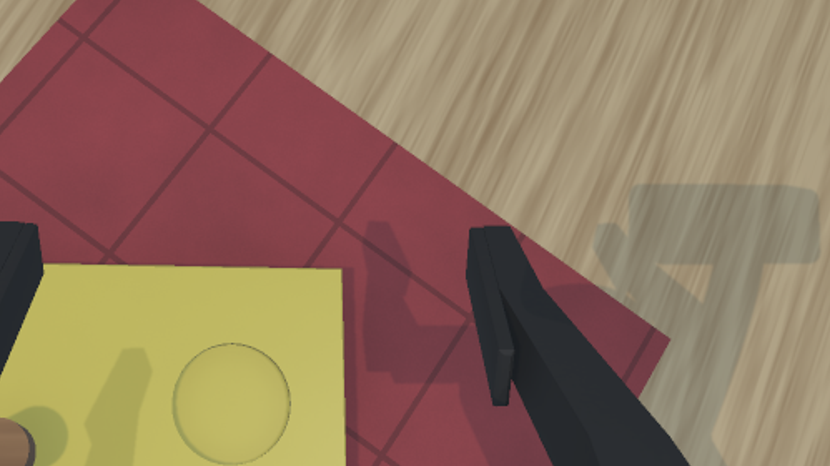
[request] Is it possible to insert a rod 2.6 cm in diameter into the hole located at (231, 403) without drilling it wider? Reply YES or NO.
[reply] YES
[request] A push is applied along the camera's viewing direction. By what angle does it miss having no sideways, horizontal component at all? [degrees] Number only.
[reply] 20
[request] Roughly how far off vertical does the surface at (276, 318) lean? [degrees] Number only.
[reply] 90
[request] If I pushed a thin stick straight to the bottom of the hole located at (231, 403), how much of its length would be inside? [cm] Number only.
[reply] 0.3
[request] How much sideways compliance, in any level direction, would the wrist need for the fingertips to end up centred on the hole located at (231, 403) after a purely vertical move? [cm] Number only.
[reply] 1.3
